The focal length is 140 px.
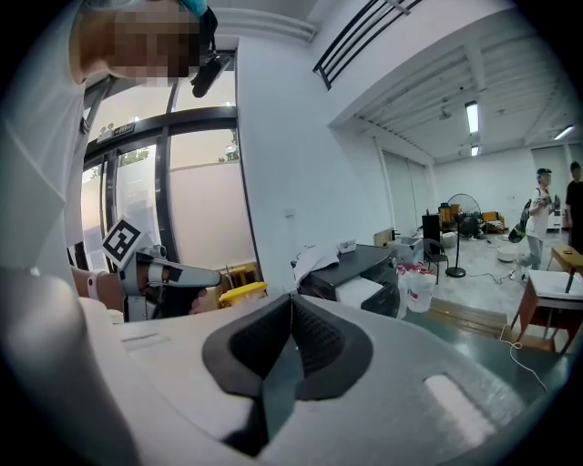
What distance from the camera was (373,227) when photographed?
1.916 m

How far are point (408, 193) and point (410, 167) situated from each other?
0.900m

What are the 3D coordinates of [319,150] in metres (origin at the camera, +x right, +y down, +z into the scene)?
(0.355, -0.976, 1.559)

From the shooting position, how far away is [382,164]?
6.743ft

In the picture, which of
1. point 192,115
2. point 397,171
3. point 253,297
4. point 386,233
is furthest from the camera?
point 397,171

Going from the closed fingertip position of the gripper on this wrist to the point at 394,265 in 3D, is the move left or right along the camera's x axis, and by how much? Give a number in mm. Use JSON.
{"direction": "right", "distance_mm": 661}

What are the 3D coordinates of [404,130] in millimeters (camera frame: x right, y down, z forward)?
(2359, -2040, 1990)

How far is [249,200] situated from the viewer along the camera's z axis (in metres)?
1.275

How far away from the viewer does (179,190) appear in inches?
51.17

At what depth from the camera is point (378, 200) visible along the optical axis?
1989 mm

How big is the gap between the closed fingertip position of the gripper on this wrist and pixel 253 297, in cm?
100.3

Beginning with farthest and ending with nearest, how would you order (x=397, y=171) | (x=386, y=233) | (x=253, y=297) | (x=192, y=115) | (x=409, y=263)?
(x=397, y=171) > (x=386, y=233) > (x=409, y=263) > (x=192, y=115) > (x=253, y=297)

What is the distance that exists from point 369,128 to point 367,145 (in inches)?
10.98

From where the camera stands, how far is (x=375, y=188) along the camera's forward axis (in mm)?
1972

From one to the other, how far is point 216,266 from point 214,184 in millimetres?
954

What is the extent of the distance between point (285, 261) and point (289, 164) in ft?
3.426

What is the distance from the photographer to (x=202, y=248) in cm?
141.4

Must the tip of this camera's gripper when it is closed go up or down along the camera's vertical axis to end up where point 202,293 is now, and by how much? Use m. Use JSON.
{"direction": "down", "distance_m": 0.053}

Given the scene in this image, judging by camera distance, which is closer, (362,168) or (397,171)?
(362,168)

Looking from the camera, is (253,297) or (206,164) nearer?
(253,297)

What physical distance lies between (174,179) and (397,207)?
3805mm

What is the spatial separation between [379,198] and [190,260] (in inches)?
110.23

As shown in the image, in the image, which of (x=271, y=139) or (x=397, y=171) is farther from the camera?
(x=397, y=171)

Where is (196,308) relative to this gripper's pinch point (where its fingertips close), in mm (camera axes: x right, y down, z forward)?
(-148, 77, 77)

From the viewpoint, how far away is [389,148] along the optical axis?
2.351 meters

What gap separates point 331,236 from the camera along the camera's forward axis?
63.48 inches

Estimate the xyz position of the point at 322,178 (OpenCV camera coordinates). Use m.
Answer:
(0.374, -0.601, 1.567)
